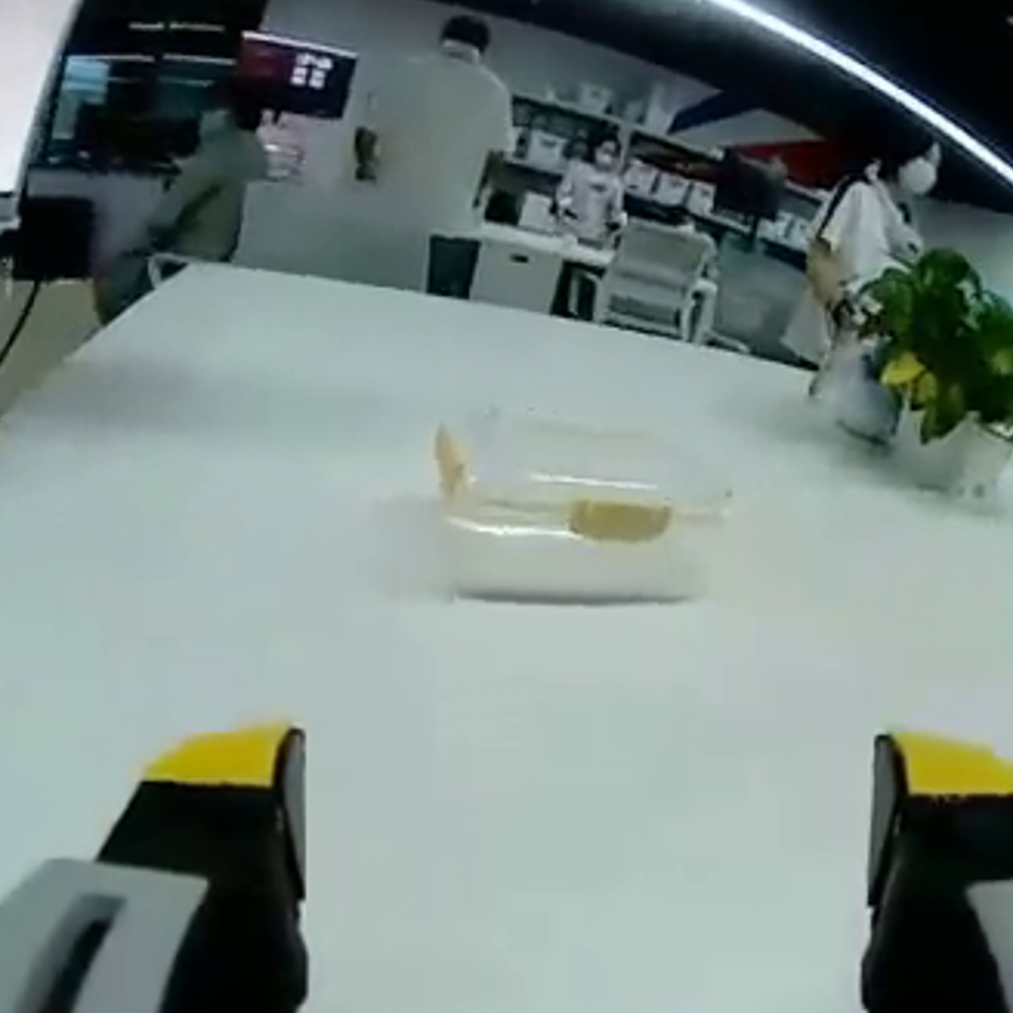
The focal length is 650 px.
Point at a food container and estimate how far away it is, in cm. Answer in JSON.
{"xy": [563, 511], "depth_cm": 35.2}
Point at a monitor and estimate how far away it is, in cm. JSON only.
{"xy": [304, 78], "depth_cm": 259.3}
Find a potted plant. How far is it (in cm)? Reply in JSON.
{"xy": [977, 365], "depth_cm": 76.1}
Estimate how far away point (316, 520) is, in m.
0.388
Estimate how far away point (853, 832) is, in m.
0.252
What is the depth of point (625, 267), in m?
2.990
